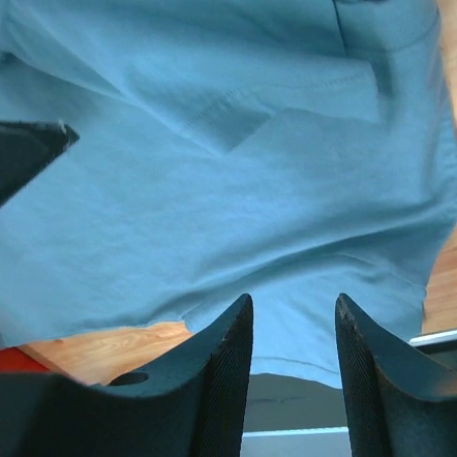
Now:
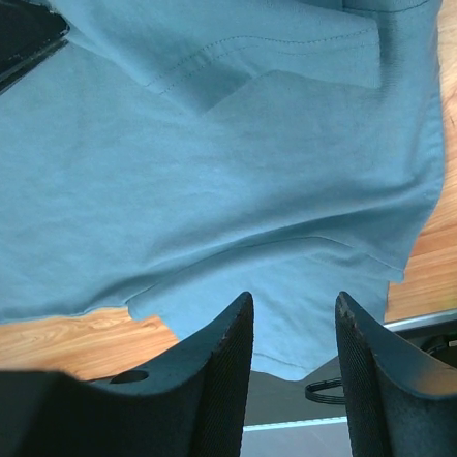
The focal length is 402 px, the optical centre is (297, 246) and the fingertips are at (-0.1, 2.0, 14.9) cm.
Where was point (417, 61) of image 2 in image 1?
[418, 93]
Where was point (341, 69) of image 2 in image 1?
[346, 107]
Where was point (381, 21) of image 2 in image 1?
[380, 59]
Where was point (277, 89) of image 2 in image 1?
[295, 123]
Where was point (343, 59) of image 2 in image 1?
[346, 98]
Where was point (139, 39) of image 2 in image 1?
[167, 95]
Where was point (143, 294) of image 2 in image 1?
[196, 309]
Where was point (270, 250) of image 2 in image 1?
[302, 268]
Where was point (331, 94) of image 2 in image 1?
[345, 125]
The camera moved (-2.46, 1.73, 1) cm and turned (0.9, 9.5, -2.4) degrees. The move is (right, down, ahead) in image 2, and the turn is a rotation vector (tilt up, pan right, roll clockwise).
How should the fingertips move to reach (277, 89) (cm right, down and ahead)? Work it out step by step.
Same point in image 1: (295, 123)
Lens distortion: small
With the camera's turn undone = (295, 123) rotated by (-0.9, -9.5, 2.4) degrees = (233, 127)
Parallax in x = 233 − 277 = -44 px
Pixels from centre = 233 − 297 = -64 px
Depth = (focal length × move right − pixels from centre × move ahead) ÷ parallax = (402 × (-2.46) − (-64) × 1) ÷ (-44) = (-988.92 − (-64)) ÷ (-44) = -924.92 ÷ (-44) = 21.0 cm
Right of the camera = (x − centre x) × depth ÷ focal length = (277 − 297) × 21.0 ÷ 402 = -1.0 cm
Down from the camera = (y − centre y) × depth ÷ focal length = (89 − 246) × 21.0 ÷ 402 = -8.2 cm
From the fingertips = (right, down, depth) − fingertips = (-1.0, -8.2, 21.0) − (-0.1, 2.0, 14.9) = (-0.9, -10.2, 6.1) cm
If I closed now, would that point be between the fingertips? no
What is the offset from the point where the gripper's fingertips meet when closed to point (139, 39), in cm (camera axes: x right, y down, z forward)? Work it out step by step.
Same point in image 1: (167, 95)
Lens distortion: small
With the camera's turn undone = (167, 95) rotated by (-0.9, -9.5, 2.4) degrees = (97, 85)
Parallax in y = 85 − 39 = 46 px
Pixels from centre = 85 − 246 = -161 px
Depth = (focal length × move down − pixels from centre × move ahead) ÷ parallax = (402 × 1.73 − (-161) × 1) ÷ 46 = (695.46 − (-161)) ÷ 46 = 856.46 ÷ 46 = 18.6 cm
Right of the camera ≈ -7.4 cm
Down from the camera ≈ -9.7 cm
From the fingertips = (right, down, depth) − fingertips = (-7.4, -9.7, 18.6) − (-0.1, 2.0, 14.9) = (-7.3, -11.7, 3.7) cm
If I closed now, would that point be between the fingertips? no
